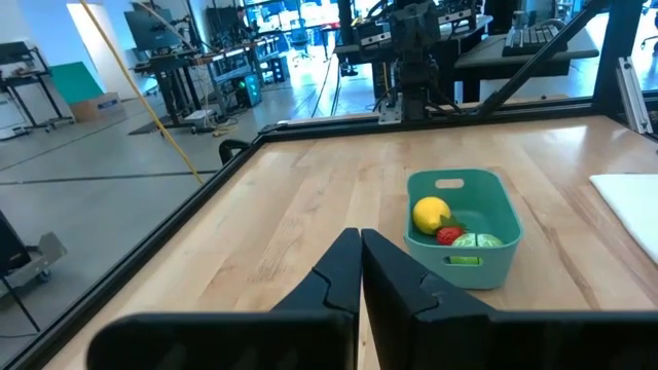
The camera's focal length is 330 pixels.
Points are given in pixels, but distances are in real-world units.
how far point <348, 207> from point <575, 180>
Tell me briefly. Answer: About 0.31 m, straight-line.
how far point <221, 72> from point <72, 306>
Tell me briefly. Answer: About 4.37 m, straight-line.
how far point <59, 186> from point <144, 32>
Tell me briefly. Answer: About 1.79 m, straight-line.
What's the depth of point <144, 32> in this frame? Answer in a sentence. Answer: It's 3.52 m away.
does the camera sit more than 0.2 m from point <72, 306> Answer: yes
